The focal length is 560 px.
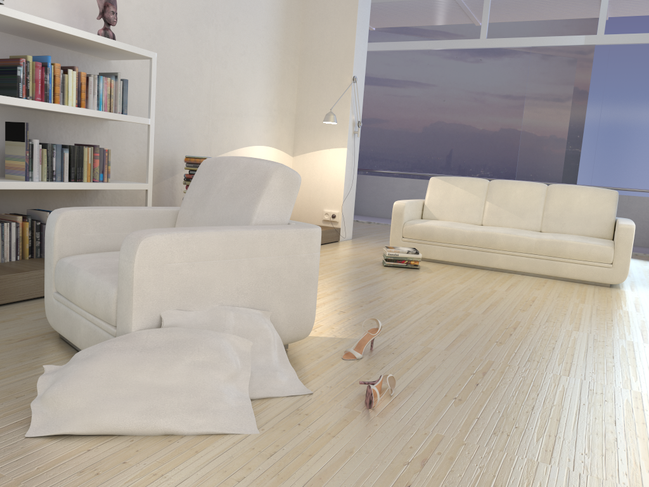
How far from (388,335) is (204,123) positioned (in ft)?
10.4

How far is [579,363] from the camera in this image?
269 centimetres

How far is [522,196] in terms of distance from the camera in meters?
5.68

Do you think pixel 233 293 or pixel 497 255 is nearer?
pixel 233 293

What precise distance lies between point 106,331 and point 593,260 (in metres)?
4.22

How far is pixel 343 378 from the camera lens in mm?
2268

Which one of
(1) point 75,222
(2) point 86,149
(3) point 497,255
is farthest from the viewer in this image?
(3) point 497,255

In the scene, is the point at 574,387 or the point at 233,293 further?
the point at 574,387

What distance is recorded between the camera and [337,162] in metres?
6.52

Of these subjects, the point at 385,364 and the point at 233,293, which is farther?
the point at 385,364

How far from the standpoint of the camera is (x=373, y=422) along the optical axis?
1891 millimetres

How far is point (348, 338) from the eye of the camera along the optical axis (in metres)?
2.82

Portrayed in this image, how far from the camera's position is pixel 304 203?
6764mm

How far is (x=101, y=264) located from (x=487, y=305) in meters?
2.53

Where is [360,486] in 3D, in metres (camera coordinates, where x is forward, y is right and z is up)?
(1.50, 0.10, -0.65)

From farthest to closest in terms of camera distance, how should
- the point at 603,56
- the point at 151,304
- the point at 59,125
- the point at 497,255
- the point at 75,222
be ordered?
the point at 603,56 → the point at 497,255 → the point at 59,125 → the point at 75,222 → the point at 151,304

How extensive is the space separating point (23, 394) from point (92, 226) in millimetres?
869

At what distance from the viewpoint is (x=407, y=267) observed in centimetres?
507

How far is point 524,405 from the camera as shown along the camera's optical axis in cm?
213

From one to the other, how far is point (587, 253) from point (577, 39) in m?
4.08

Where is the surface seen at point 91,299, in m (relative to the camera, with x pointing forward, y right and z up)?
(2.12, -0.88, -0.21)

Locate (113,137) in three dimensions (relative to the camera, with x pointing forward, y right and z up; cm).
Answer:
(433, -162, 81)

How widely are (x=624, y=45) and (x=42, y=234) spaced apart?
7358 millimetres
